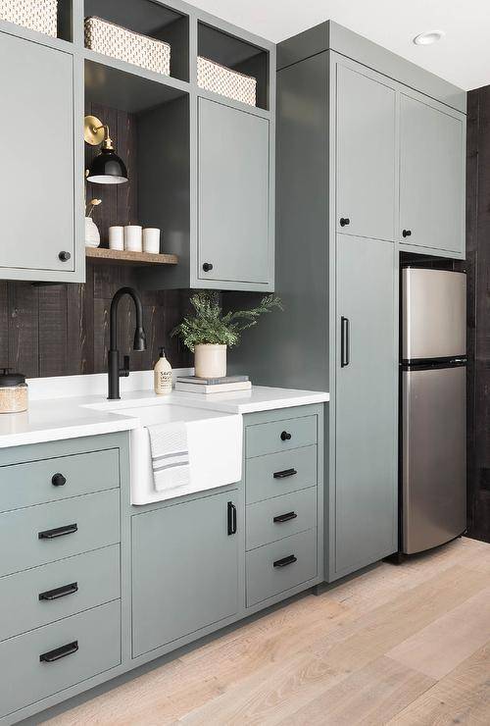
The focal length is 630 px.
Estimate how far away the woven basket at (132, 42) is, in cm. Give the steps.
Endpoints: (84, 31), (170, 62)
True size ≈ 35.2 cm
Size in the image = √((170 - 84)² + (62 - 31)²) = 91 px
Distance = focal length · true size / size in the image = 630 · 35.2 / 91 = 243.7 cm
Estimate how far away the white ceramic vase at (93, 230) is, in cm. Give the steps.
Endpoints: (91, 217), (91, 248)
True size ≈ 12.4 cm
Size in the image = 248 - 217 = 31 px
Distance = focal length · true size / size in the image = 630 · 12.4 / 31 = 252.0 cm
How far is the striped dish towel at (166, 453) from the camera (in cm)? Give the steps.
Endpoints: (166, 423), (172, 490)
True size ≈ 22.0 cm
Size in the image = √((172 - 166)² + (490 - 423)²) = 67 px
Distance = focal length · true size / size in the image = 630 · 22.0 / 67 = 206.9 cm
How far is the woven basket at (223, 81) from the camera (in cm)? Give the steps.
Endpoints: (196, 71), (256, 92)
True size ≈ 27.6 cm
Size in the image = √((256 - 196)² + (92 - 71)²) = 64 px
Distance = focal length · true size / size in the image = 630 · 27.6 / 64 = 271.7 cm
